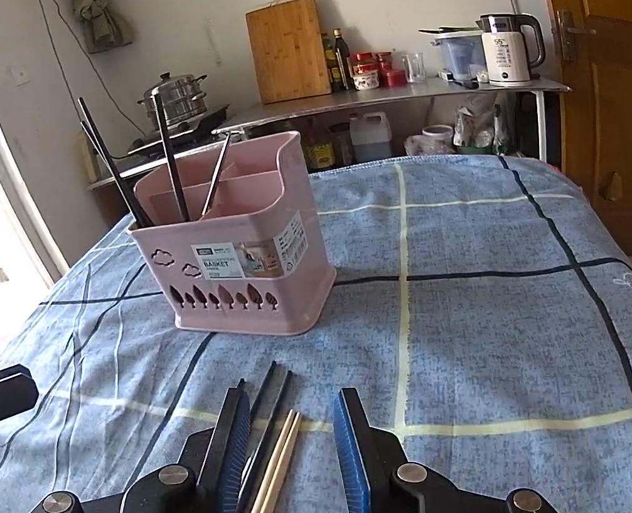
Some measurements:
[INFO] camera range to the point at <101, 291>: 46.1 cm
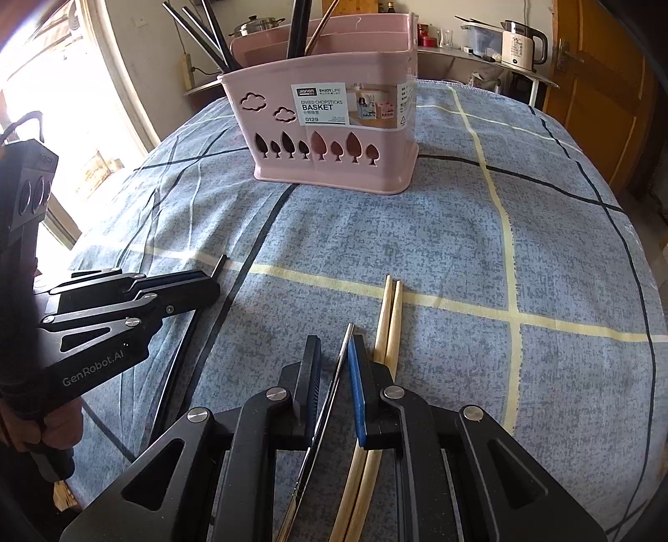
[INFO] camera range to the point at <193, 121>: 40.8 cm
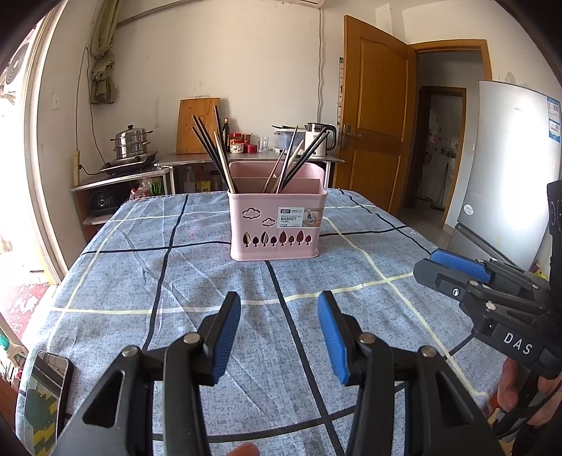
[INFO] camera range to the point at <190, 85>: 122.0 cm
